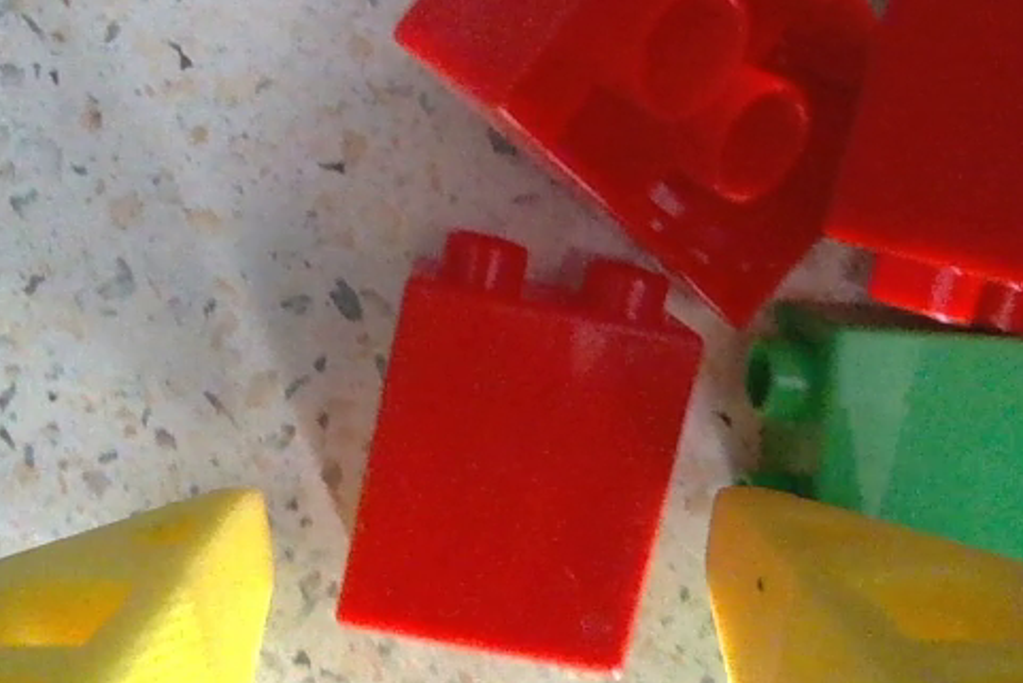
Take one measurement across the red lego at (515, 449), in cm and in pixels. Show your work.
True size: about 3.1 cm
Opposite edges: (377, 420), (668, 481)
Size in pixels = sqrt((668 - 377)^2 + (481 - 420)^2) = 297 px
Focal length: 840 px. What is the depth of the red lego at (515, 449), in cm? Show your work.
Distance = focal length * true size / size in pixels = 840 * 3.1 / 297 = 8.8 cm
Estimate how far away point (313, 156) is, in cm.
9.8
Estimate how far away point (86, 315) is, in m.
0.098
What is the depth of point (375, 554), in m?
0.086
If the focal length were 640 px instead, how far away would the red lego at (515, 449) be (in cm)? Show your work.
Distance = focal length * true size / size in pixels = 640 * 3.1 / 297 = 6.7 cm
